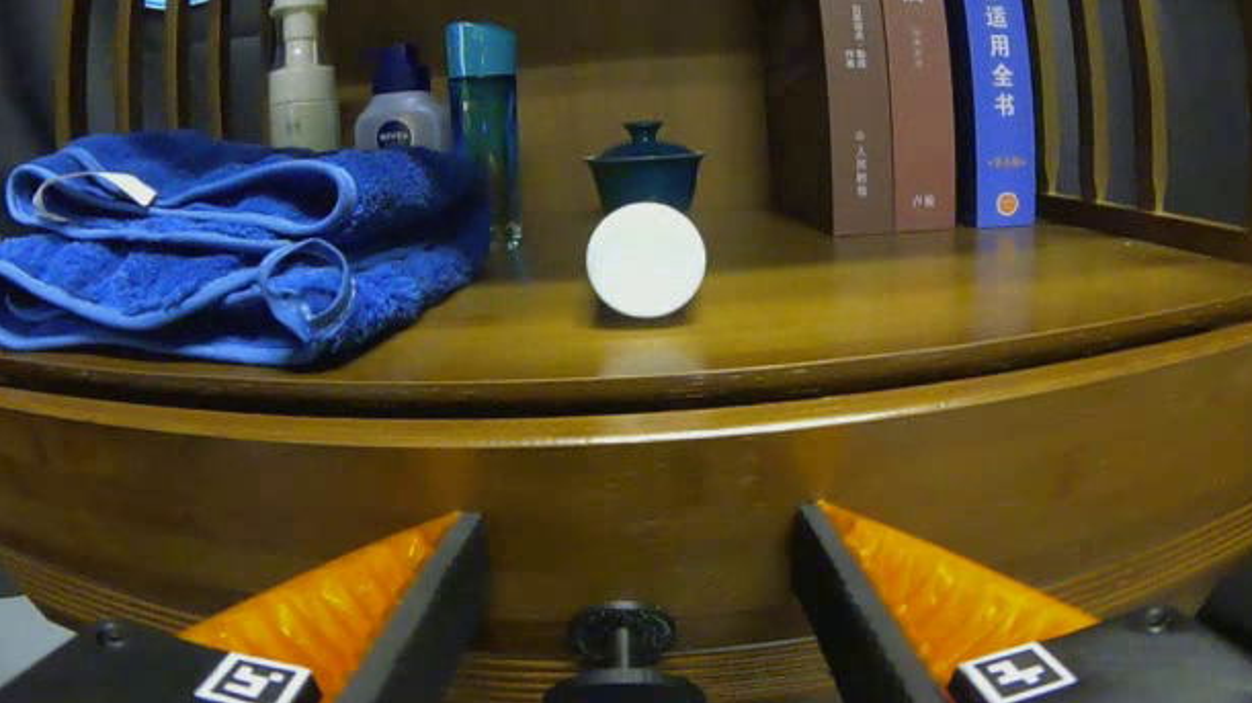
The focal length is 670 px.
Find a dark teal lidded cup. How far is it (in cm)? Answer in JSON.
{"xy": [644, 164], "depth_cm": 37.7}
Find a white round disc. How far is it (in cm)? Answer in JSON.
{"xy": [646, 261], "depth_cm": 19.7}
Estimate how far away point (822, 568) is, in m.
0.11
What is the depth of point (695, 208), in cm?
49.5
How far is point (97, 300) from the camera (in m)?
0.16
